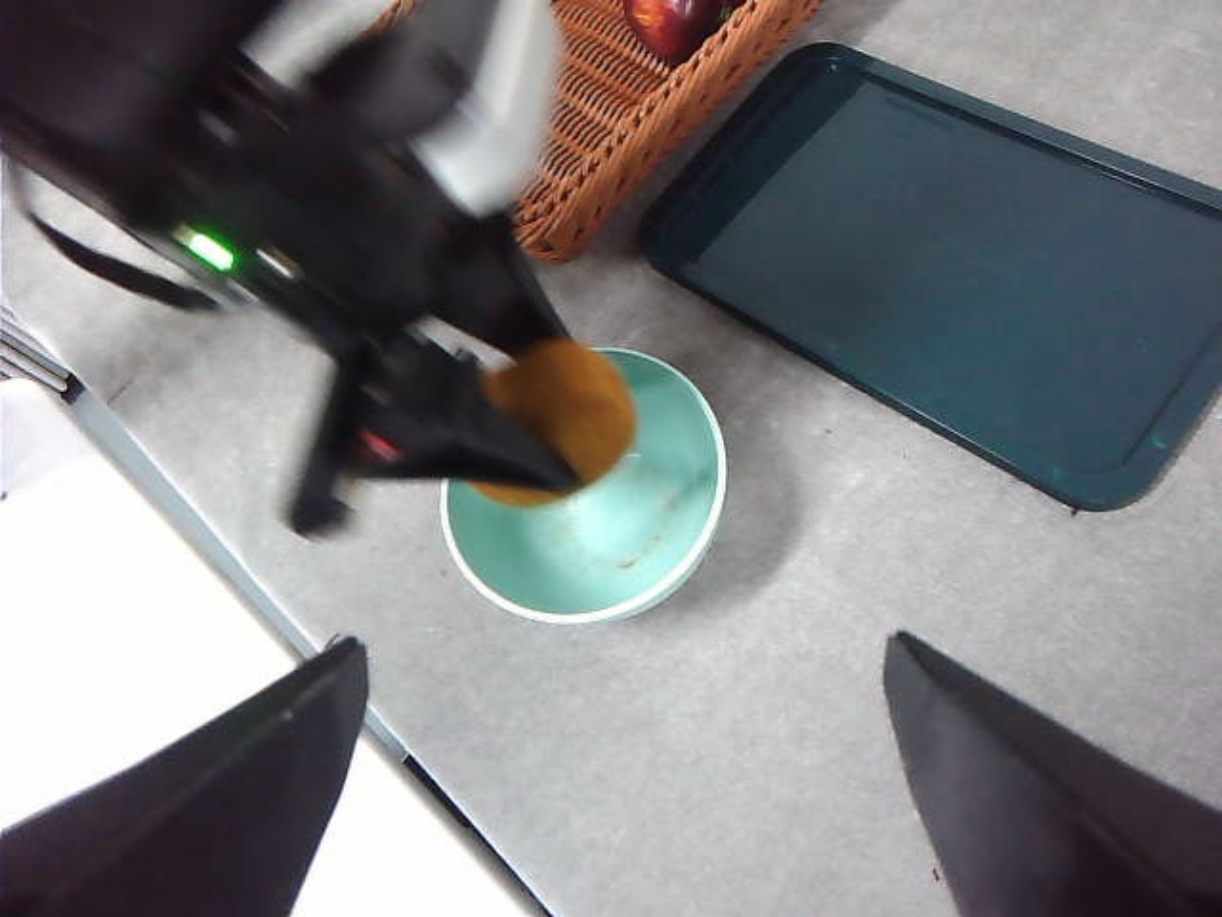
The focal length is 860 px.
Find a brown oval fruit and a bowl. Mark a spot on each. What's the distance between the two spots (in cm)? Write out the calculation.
Brown oval fruit: pixel (566, 392), depth ≈ 28.3 cm
Bowl: pixel (604, 553), depth ≈ 38.9 cm
Difference in the image plane ≈ 6.6 cm
Depth difference = 38.9 - 28.3 = 10.6 cm
Distance = √(difference in the image plane² + depth difference²) = √(6.6² + 10.6²) = 12.5 cm
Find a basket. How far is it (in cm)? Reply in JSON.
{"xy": [625, 134], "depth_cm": 40.7}
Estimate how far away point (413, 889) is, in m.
0.35
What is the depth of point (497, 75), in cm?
18.7
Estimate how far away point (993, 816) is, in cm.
9.2
